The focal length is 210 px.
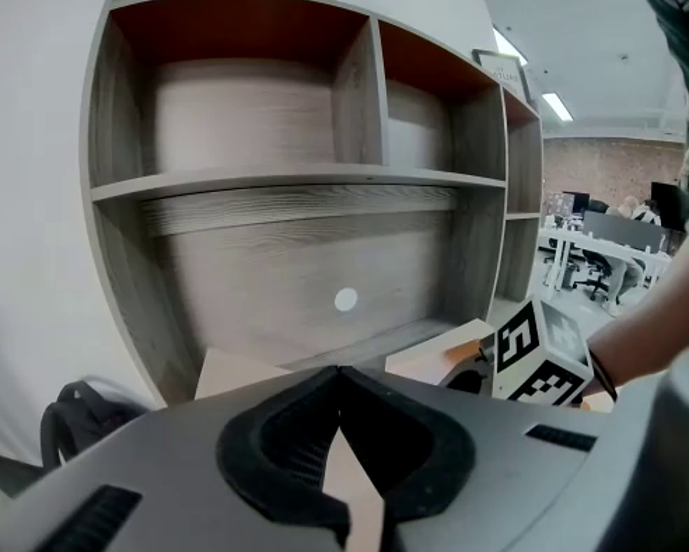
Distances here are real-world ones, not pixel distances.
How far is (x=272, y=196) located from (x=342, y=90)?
0.201 m

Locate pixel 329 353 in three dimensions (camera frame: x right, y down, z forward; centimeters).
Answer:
(-3.1, 17.0, 44.8)

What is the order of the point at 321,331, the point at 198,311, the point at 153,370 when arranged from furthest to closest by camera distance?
the point at 321,331, the point at 198,311, the point at 153,370

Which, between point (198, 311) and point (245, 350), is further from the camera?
point (245, 350)

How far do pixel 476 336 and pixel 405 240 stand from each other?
24.6cm

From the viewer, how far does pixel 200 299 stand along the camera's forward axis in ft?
1.005

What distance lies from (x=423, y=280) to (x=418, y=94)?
0.432 metres

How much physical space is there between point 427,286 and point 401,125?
0.380m

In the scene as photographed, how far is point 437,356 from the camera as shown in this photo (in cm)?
37.8

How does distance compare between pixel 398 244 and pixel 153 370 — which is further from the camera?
pixel 398 244

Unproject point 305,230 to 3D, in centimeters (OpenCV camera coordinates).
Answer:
(-6.4, -7.6, 34.6)

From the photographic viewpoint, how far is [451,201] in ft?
1.506

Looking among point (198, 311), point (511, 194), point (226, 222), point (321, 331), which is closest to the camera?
point (226, 222)

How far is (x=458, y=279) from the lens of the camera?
520mm

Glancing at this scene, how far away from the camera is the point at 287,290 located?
0.368m

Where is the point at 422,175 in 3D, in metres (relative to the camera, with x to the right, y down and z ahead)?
(0.103, -0.132, 0.255)

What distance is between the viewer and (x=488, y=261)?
1.431 feet

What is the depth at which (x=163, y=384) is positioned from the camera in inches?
8.27

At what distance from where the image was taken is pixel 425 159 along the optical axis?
0.411 metres

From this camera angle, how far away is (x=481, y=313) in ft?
1.550

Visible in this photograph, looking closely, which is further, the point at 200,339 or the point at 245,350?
the point at 245,350

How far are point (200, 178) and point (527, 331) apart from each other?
317 millimetres

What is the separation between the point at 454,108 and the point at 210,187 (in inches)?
21.77
